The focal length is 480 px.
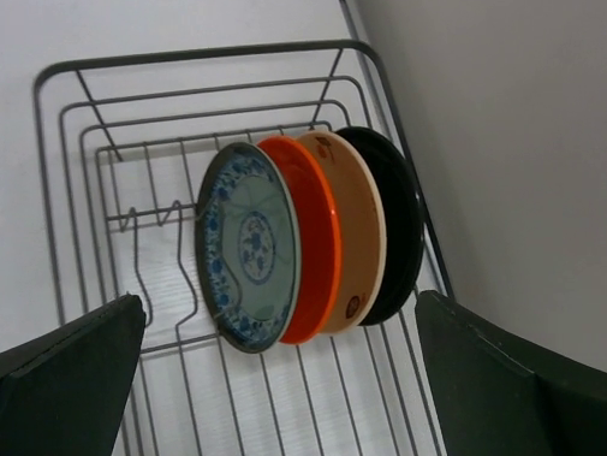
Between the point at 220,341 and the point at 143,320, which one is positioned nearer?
the point at 143,320

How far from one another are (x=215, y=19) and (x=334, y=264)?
1.036 ft

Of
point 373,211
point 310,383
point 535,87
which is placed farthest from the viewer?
point 310,383

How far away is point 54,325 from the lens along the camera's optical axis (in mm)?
367

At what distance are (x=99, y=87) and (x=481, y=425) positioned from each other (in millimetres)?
433

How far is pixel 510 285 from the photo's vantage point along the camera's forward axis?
422 mm

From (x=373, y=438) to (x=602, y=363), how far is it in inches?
7.32

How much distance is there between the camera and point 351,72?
495 millimetres

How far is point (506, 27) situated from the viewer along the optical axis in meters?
0.372

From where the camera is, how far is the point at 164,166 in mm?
422

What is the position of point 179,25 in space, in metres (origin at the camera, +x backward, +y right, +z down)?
(-0.464, -0.121, -0.197)

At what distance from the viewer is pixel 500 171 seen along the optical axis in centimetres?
40.9

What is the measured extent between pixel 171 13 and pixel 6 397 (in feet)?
1.515

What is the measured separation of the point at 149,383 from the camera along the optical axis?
14.60 inches

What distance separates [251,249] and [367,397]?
170 millimetres

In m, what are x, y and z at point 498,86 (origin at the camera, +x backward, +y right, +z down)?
(-0.393, 0.160, -0.116)

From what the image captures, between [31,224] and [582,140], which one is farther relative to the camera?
[31,224]

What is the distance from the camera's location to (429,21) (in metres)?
0.460

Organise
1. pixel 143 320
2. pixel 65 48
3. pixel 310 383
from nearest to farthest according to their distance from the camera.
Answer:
pixel 143 320 → pixel 310 383 → pixel 65 48

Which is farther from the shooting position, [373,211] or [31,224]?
[31,224]

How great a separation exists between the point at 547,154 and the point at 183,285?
305mm

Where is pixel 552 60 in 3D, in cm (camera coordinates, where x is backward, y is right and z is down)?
(-33.9, 17.6, -11.8)

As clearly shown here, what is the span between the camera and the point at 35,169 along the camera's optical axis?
0.396 metres
